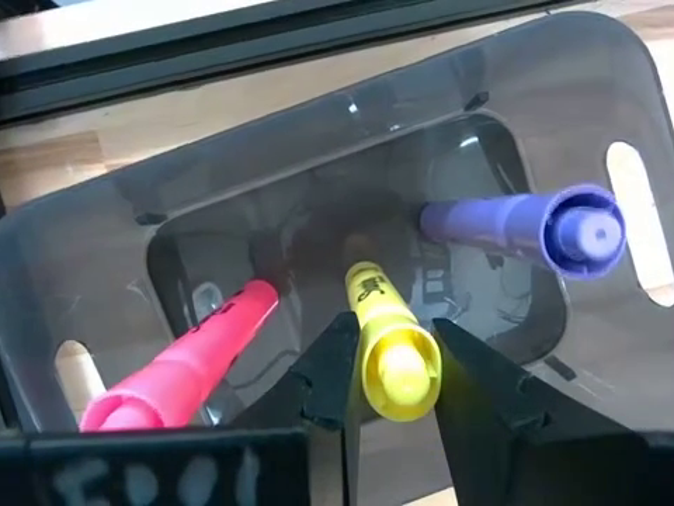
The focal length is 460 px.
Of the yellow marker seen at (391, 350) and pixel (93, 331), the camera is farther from pixel (93, 331).
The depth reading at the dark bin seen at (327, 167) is 203 mm.
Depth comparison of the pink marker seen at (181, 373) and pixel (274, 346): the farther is pixel (274, 346).
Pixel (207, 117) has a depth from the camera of 202 mm.
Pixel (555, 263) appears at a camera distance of 88 mm.
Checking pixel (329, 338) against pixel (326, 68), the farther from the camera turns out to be pixel (326, 68).
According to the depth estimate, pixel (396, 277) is 209 mm from the camera.
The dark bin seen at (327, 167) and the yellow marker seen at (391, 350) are 129 mm apart.
